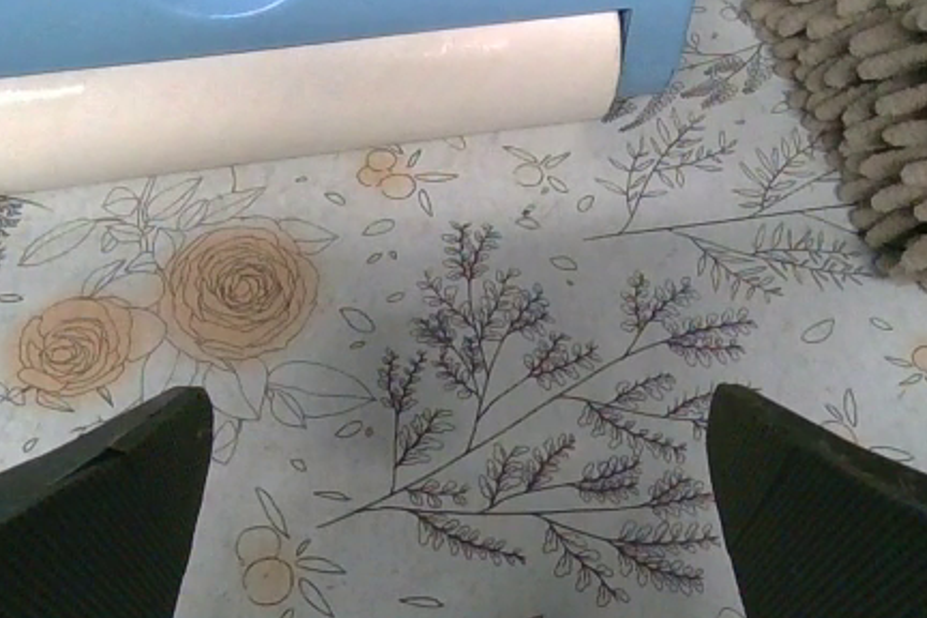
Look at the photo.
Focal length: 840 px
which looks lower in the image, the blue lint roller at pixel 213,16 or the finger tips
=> the finger tips
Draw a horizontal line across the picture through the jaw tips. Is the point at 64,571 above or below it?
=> below
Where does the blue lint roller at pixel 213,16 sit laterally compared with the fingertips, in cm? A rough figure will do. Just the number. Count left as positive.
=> +5
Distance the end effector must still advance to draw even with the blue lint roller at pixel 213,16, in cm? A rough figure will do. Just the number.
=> 8
